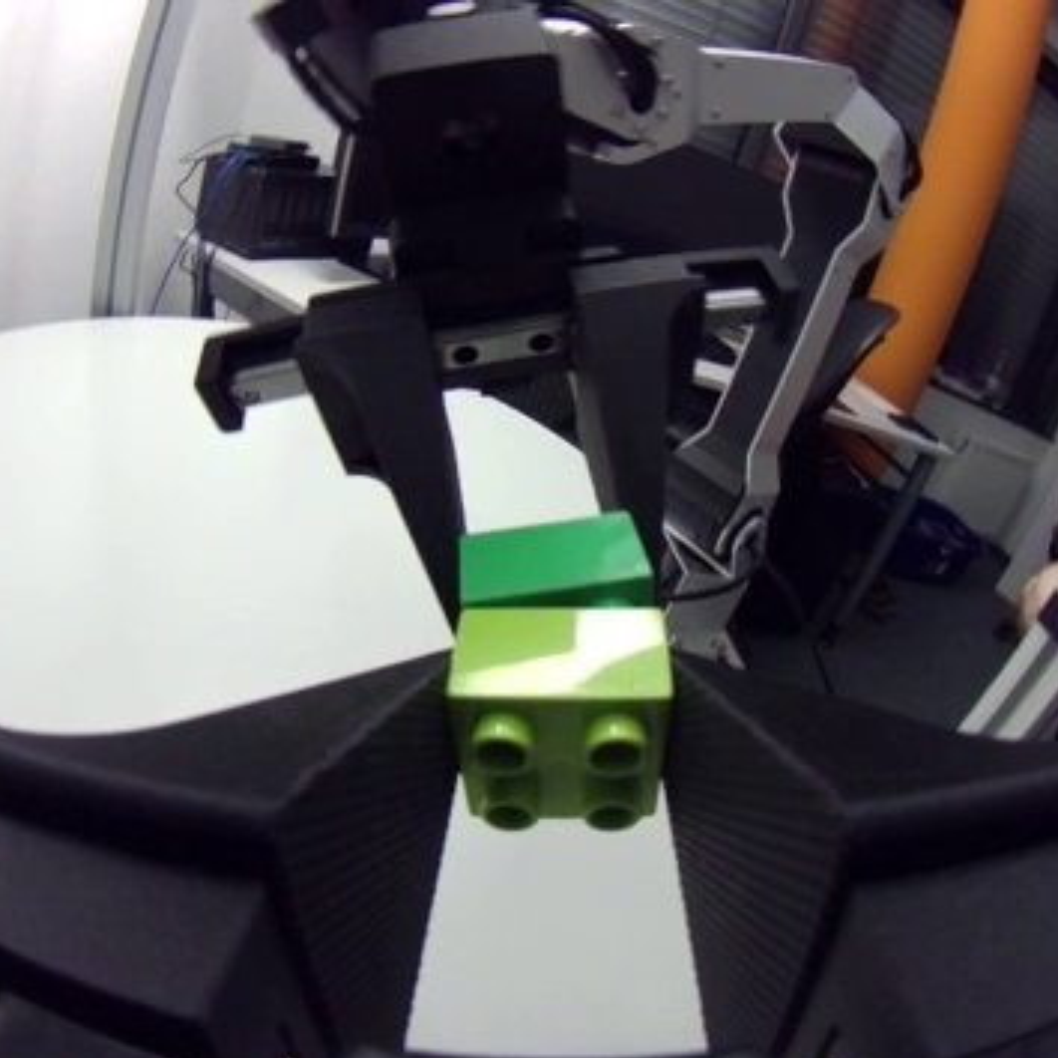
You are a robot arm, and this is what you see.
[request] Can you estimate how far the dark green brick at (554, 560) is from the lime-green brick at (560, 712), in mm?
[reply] 27 millimetres
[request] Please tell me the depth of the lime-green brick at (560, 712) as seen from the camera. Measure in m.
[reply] 0.089 metres
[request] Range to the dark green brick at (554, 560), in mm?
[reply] 107 millimetres
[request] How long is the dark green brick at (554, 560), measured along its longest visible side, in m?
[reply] 0.030 metres
